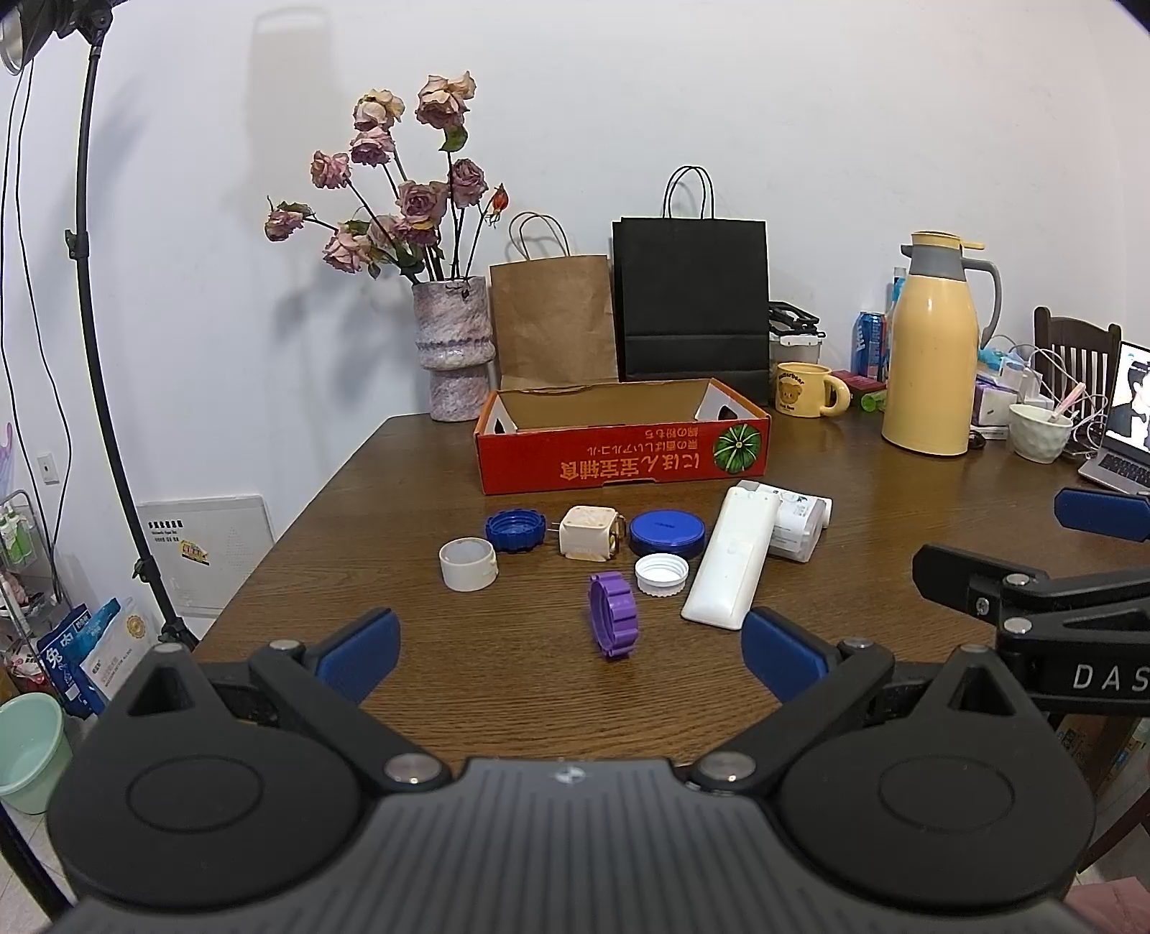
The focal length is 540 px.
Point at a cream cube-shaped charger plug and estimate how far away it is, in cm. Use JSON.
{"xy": [591, 534], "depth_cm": 44.5}
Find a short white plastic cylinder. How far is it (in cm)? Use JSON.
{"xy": [469, 565], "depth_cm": 41.3}
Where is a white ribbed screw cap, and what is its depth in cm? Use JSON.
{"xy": [662, 575], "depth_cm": 39.8}
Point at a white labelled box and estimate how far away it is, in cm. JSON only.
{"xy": [798, 529], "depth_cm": 41.2}
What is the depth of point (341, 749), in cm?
6.1
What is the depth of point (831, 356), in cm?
100.8
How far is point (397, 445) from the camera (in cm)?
80.4
